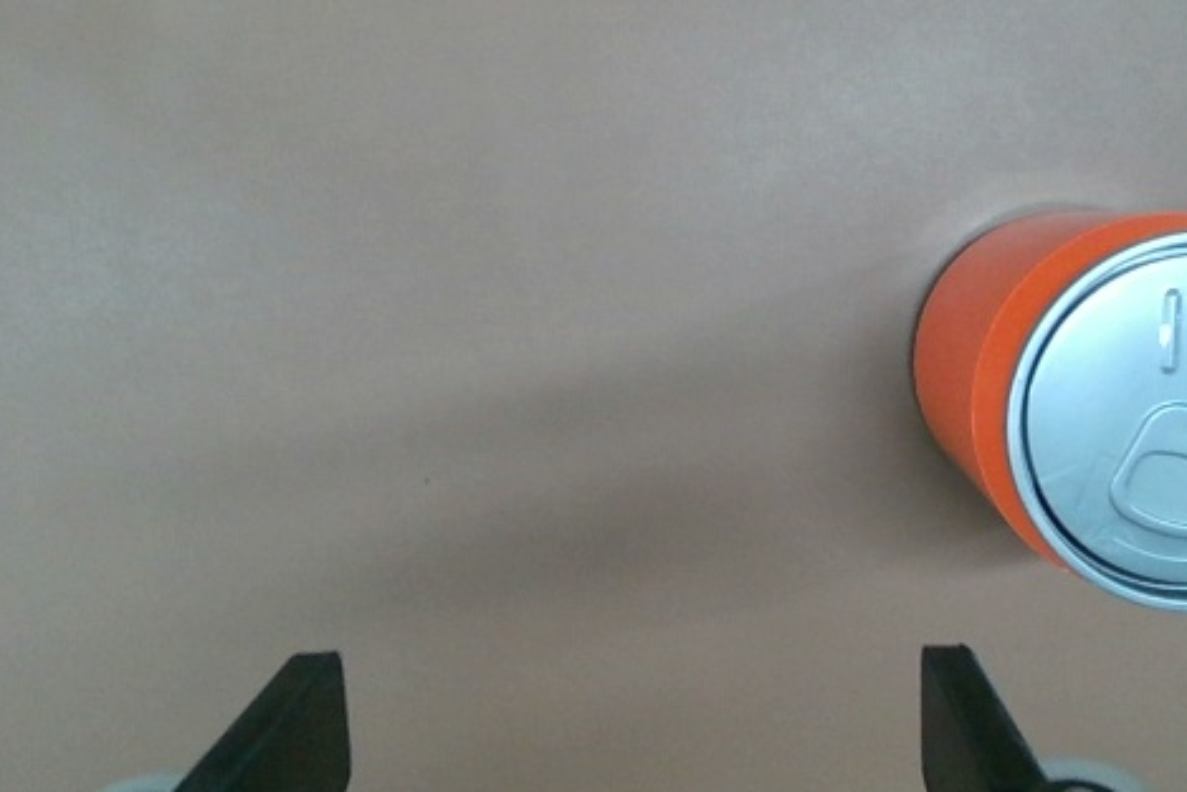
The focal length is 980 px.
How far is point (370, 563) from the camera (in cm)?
65.5
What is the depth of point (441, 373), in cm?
63.8
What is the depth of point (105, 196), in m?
0.640
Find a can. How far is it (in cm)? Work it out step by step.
Location: (1162, 390)
Edge pixels: (1152, 605), (1162, 213)
Size in pixels = √((1162 - 1152)² + (605 - 213)²) = 392 px
Actual size ≈ 17.2 cm
Depth = focal length · actual size / size in pixels = 980 · 17.2 / 392 = 43.0 cm
